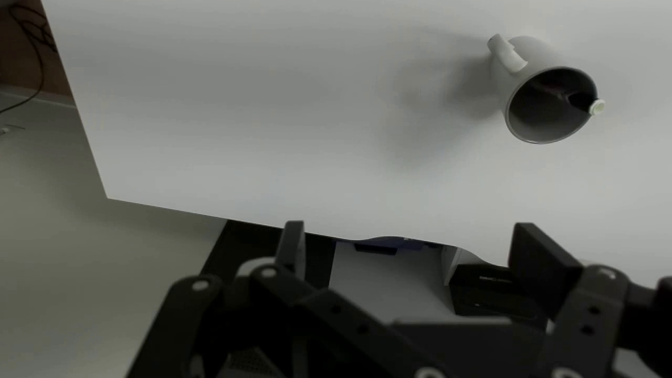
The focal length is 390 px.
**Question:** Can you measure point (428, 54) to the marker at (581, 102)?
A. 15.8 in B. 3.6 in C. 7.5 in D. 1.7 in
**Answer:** C. 7.5 in

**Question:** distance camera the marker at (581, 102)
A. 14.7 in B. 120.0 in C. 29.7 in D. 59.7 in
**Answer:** A. 14.7 in

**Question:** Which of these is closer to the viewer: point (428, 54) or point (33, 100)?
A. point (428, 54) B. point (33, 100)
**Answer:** A. point (428, 54)

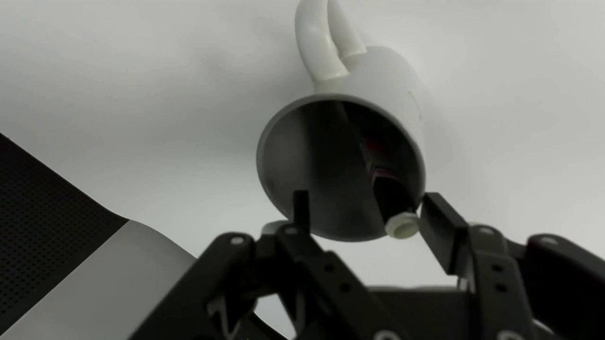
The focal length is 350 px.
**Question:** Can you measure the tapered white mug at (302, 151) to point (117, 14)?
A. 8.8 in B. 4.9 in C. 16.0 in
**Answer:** A. 8.8 in

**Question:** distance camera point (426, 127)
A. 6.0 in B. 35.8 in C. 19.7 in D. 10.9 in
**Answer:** D. 10.9 in

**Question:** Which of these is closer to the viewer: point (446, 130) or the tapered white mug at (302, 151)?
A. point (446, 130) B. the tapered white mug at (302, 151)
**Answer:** B. the tapered white mug at (302, 151)

